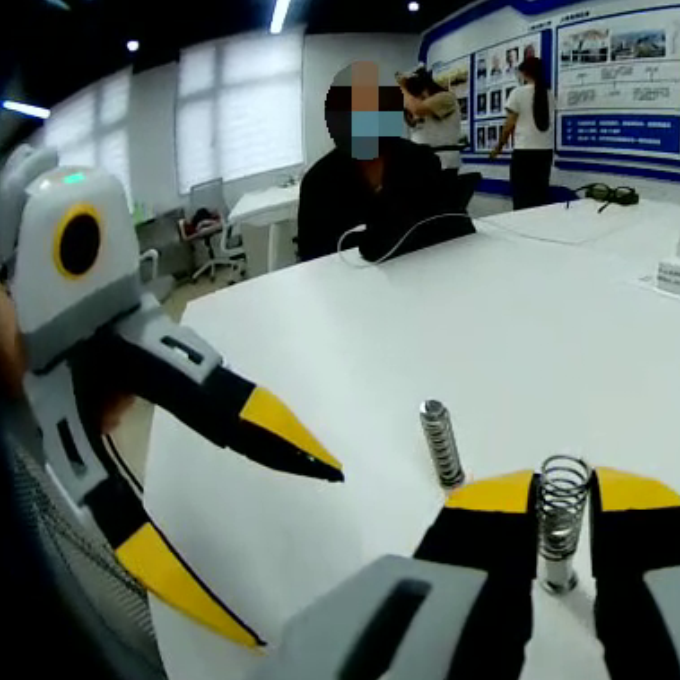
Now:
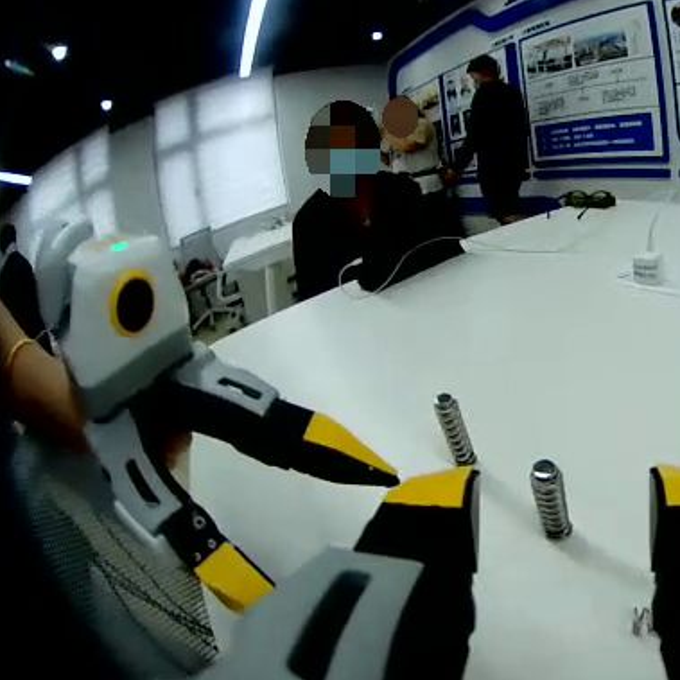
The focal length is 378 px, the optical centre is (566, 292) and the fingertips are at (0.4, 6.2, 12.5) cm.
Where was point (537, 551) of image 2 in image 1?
[541, 602]
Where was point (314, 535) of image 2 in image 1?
[273, 527]
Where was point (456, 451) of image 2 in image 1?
[442, 465]
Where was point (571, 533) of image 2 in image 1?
[574, 587]
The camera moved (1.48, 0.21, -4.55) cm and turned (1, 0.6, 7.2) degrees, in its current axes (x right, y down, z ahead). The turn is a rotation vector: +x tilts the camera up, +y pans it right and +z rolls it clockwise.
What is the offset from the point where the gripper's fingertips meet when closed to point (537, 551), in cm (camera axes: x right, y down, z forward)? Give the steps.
In image 1: (541, 602)
Lens distortion: too large to triangulate
Estimated depth ≈ 17.1 cm
Right of the camera ≈ -1.6 cm
Down from the camera ≈ 14.1 cm
Offset = (right, down, depth) − fingertips = (-1.6, 14.1, 17.1) − (0.4, 6.2, 12.5) = (-2.0, 7.9, 4.6) cm
Between the fingers? no
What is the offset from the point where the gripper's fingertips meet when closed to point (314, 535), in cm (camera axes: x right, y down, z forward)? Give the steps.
In image 1: (273, 527)
Lens distortion: too large to triangulate
Estimated depth ≈ 16.7 cm
Right of the camera ≈ -16.5 cm
Down from the camera ≈ 15.9 cm
Offset = (right, down, depth) − fingertips = (-16.5, 15.9, 16.7) − (0.4, 6.2, 12.5) = (-16.9, 9.7, 4.2) cm
Between the fingers? no
